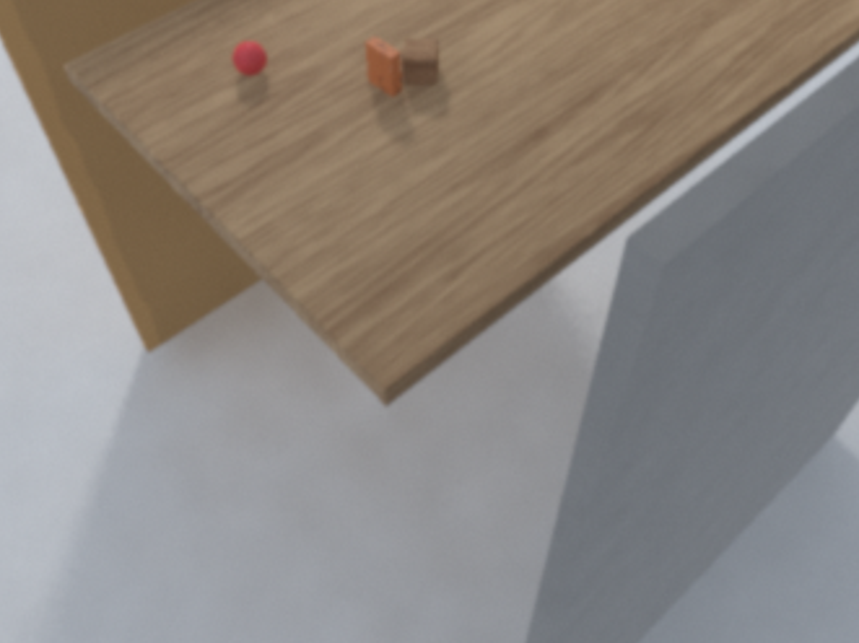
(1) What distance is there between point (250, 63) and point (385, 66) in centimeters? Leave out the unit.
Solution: 15.9
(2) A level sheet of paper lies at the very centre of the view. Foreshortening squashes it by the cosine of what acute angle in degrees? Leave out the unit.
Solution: 34
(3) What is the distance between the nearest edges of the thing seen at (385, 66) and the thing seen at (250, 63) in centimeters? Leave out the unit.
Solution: 11.9
